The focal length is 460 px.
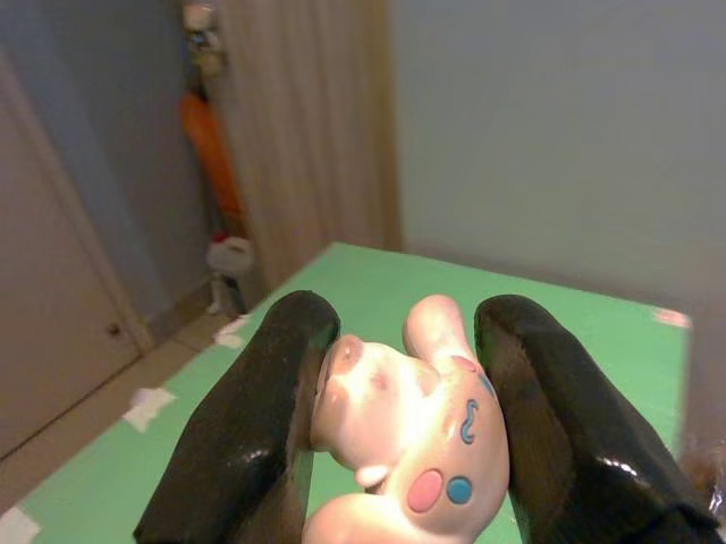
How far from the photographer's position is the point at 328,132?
79.1 cm

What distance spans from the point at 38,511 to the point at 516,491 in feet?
1.540

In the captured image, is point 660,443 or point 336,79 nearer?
point 660,443

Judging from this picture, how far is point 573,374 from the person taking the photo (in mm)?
66

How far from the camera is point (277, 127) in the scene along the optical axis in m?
0.842

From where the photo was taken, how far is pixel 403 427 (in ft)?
0.243

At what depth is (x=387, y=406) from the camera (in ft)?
0.246

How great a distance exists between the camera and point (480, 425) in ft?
0.243

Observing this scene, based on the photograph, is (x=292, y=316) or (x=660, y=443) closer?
(x=660, y=443)

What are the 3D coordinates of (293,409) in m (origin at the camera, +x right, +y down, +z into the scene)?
(-0.010, 0.019, 0.063)

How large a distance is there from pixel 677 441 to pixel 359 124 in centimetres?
60.0

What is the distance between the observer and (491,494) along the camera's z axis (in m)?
0.071

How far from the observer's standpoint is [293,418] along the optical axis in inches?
2.46

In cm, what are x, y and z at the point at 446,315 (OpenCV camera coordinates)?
(1.7, 1.0, 10.2)

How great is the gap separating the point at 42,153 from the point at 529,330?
107.9 centimetres

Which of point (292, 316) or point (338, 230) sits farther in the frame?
point (338, 230)

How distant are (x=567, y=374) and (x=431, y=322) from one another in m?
0.037
